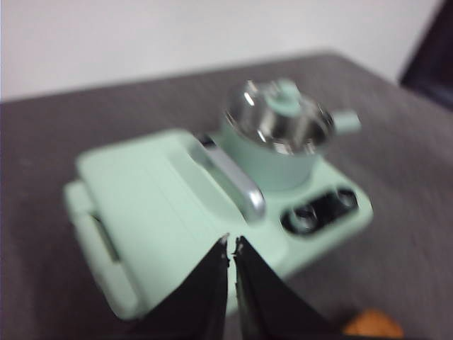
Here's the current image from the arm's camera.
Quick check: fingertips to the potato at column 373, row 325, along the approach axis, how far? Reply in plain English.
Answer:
Along where the gripper points, the separation between its tips and the potato at column 373, row 325 is 162 millimetres.
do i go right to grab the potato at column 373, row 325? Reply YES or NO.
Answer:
YES.
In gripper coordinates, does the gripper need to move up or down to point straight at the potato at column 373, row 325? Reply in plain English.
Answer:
To aim directly at the potato at column 373, row 325, the end effector must shift, in its own frame, down.
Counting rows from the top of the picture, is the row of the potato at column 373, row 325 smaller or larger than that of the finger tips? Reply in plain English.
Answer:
The row number is larger for the potato at column 373, row 325.
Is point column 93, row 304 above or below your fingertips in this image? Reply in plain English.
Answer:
In the image, point column 93, row 304 is below the fingertips.
